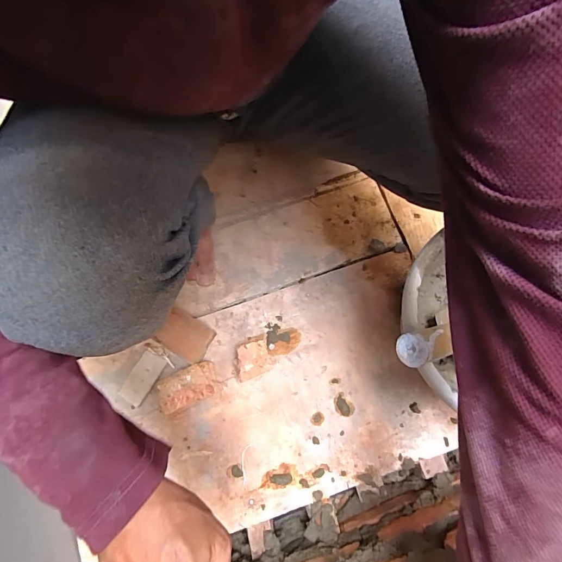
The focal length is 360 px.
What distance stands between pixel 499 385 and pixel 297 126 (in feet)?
0.992

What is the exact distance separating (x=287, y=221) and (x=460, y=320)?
1.355 ft

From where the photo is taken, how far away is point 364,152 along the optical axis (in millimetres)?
347

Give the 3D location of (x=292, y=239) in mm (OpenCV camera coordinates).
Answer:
(19, -68, 603)

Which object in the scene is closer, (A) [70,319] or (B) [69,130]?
(A) [70,319]

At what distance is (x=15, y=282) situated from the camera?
0.622 feet

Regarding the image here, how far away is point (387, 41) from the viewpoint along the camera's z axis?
304 millimetres

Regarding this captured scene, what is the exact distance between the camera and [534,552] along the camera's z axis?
20.5 centimetres

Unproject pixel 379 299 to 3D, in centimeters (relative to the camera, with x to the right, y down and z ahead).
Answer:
(15.5, 3.0, 57.2)

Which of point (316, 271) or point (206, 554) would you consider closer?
point (206, 554)

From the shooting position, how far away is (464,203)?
0.631 feet

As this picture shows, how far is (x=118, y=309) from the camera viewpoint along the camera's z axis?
0.676 ft

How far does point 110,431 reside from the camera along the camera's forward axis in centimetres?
25.2

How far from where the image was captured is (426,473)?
0.519 meters

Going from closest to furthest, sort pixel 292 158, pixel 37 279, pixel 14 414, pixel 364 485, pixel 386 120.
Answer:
pixel 37 279 < pixel 14 414 < pixel 386 120 < pixel 364 485 < pixel 292 158

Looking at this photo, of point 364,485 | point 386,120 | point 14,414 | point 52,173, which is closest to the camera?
point 52,173

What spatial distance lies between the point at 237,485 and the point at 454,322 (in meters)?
0.412

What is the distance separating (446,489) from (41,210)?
573 millimetres

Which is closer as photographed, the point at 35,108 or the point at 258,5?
the point at 258,5

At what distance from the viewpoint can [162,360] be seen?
0.547m

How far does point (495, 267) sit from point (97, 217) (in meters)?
0.212

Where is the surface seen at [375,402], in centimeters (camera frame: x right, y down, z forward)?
(13.9, 17.8, 53.3)

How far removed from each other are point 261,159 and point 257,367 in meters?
0.351
